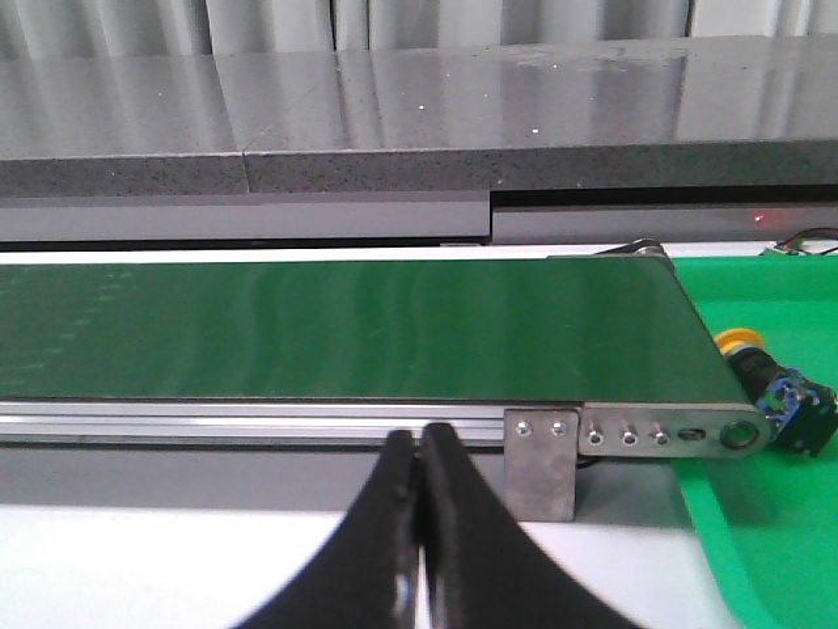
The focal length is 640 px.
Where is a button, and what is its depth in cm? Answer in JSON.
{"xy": [771, 379], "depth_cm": 35.1}
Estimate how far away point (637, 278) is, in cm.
39.1
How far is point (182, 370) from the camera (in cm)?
32.8
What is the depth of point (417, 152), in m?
0.566
